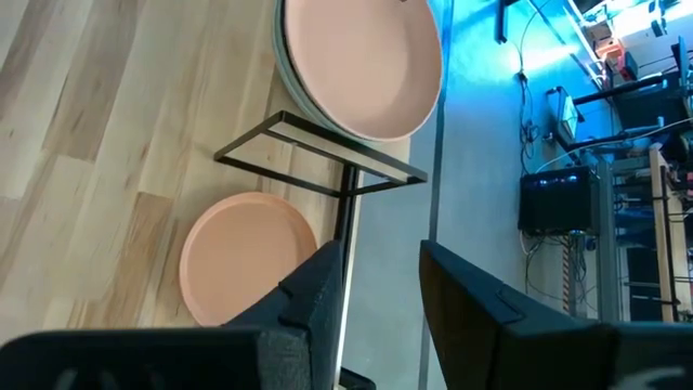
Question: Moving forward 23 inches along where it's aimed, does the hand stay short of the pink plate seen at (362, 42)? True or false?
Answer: false

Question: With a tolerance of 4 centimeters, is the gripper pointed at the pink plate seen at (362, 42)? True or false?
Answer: false

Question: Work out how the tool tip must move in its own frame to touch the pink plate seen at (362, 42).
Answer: left 0.1 inches, up 3.0 inches, forward 12.6 inches

